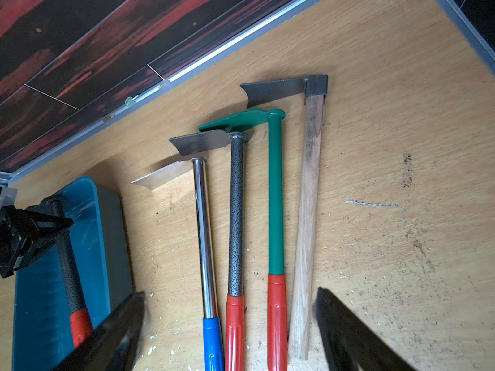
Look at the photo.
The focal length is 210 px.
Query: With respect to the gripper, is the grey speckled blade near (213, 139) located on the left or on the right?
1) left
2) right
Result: 1)
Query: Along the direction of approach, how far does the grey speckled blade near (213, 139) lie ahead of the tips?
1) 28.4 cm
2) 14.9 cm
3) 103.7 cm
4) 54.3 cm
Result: 1)
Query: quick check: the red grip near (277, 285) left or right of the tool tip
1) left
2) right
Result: 2)
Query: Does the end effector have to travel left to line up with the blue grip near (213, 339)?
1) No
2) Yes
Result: 2)
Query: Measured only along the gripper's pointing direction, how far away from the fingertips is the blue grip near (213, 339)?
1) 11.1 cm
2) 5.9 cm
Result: 1)
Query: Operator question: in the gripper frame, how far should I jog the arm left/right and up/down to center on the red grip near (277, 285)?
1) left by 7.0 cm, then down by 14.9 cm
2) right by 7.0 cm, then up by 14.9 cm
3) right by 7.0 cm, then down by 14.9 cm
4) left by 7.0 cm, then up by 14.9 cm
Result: 3)
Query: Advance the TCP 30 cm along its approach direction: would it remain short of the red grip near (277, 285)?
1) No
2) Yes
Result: 1)
